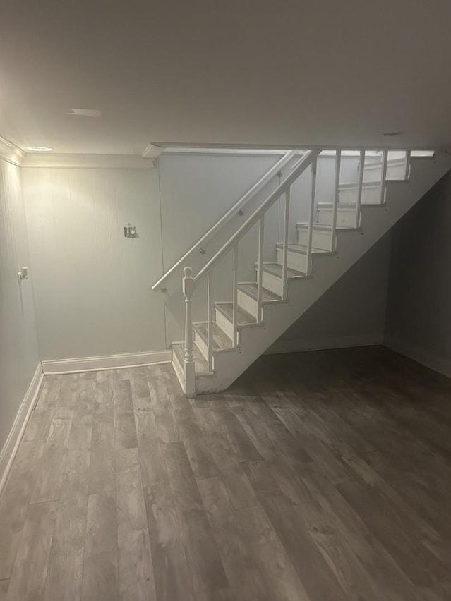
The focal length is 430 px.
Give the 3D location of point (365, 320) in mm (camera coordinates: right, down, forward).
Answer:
(1477, 212, 4503)

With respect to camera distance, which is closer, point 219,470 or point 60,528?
point 60,528

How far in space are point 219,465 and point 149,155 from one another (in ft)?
7.83

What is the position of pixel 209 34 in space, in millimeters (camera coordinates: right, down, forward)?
(-40, -677, 1090)

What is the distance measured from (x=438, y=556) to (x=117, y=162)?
332 centimetres

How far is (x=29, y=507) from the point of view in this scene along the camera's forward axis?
209 centimetres

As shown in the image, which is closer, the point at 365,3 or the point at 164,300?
the point at 365,3

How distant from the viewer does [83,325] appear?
376cm

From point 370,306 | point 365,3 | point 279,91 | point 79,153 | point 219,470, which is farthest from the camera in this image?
point 370,306

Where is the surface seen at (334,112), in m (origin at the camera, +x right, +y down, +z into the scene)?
(0.52, -0.89, 2.02)

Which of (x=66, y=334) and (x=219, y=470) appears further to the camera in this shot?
(x=66, y=334)

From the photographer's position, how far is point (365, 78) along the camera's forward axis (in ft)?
4.86

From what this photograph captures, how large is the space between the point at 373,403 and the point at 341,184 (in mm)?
2022

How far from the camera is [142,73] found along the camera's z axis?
1408 millimetres

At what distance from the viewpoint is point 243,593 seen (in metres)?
1.61

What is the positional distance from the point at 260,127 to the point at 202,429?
190cm

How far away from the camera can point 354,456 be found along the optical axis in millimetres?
2483

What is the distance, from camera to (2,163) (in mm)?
2820

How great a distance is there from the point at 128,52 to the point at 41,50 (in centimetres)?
24

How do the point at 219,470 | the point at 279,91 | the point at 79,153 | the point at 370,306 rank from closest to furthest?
the point at 279,91
the point at 219,470
the point at 79,153
the point at 370,306

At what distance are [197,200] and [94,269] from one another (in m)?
1.09

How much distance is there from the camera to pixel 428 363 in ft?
12.8

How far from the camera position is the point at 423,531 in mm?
1909
